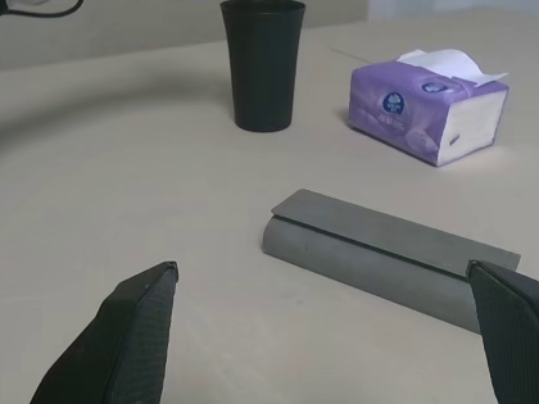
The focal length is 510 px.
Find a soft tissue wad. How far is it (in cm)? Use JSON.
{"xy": [430, 104], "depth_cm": 45.4}
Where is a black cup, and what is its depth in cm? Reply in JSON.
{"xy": [265, 27], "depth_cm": 46.1}
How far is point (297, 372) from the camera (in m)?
0.272
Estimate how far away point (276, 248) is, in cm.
35.1
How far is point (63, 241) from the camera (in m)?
0.363
